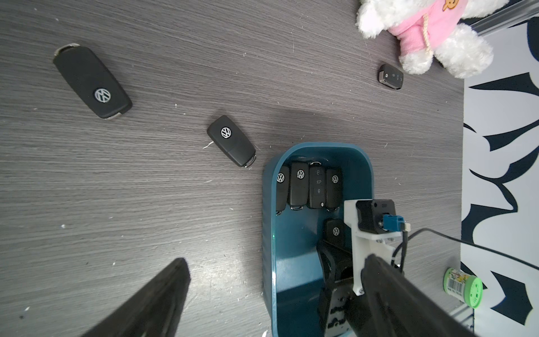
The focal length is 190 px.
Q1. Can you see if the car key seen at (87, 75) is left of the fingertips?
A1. yep

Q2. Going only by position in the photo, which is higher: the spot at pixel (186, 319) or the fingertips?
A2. The fingertips are higher in the photo.

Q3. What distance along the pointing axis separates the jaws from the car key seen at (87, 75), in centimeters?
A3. About 13.6 centimeters, forward only.

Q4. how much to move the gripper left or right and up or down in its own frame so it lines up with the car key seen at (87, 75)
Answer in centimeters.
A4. Move 18.1 centimeters to the left and 7.7 centimeters up.

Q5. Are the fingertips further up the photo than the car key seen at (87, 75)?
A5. Nope.

